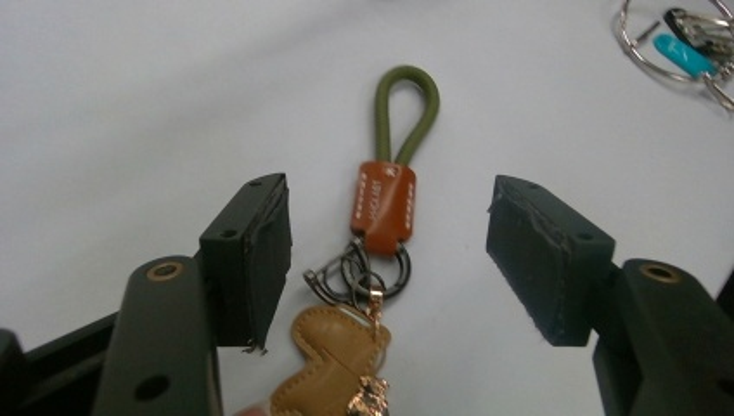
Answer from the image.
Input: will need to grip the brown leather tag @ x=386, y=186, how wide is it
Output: 2.5 centimetres
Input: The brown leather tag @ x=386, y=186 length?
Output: 4.0 centimetres
